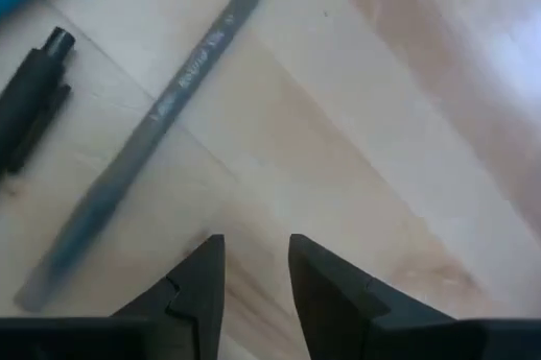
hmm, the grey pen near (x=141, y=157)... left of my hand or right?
left
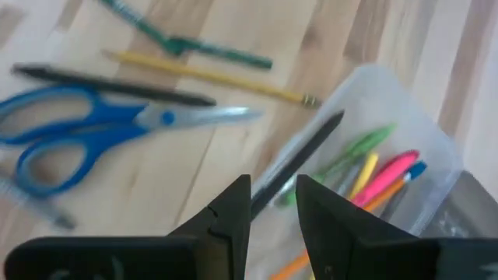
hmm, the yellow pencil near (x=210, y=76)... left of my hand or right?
left
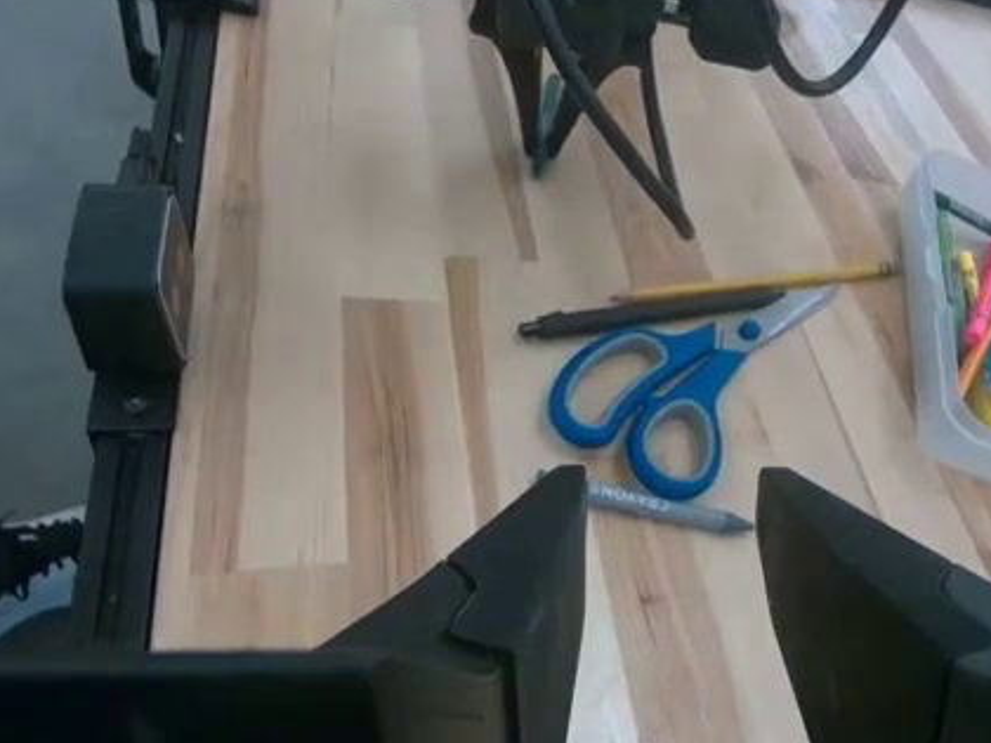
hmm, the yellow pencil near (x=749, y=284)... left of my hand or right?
right
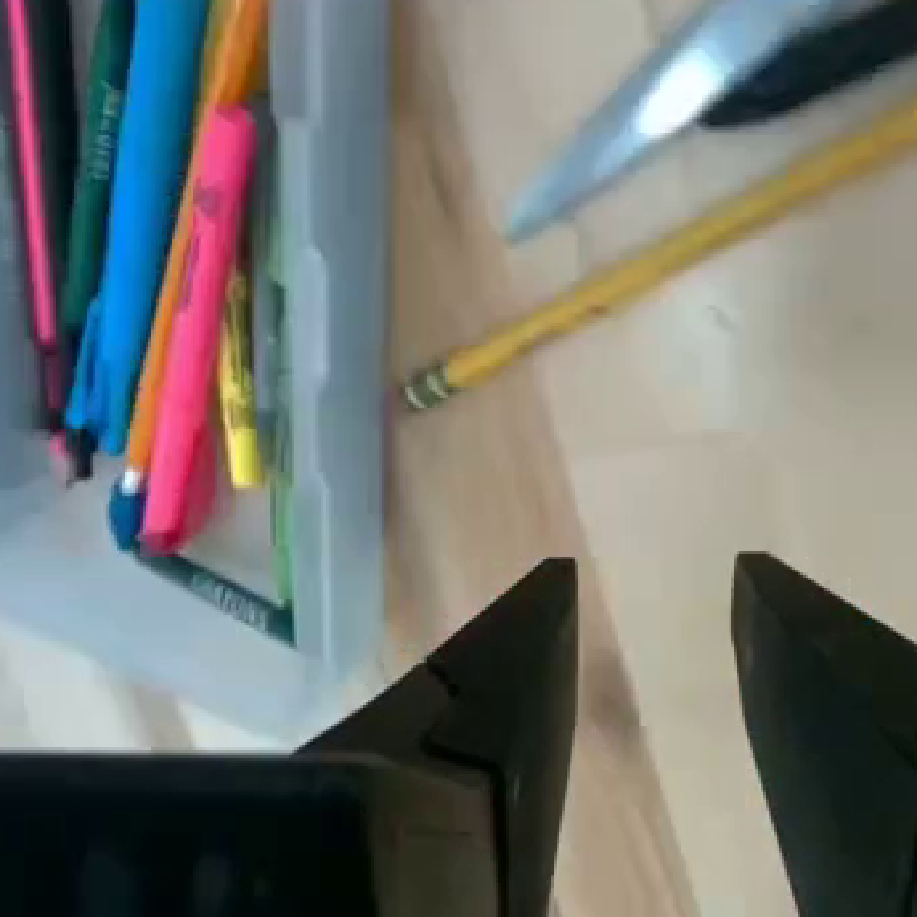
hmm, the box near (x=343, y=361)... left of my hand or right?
left
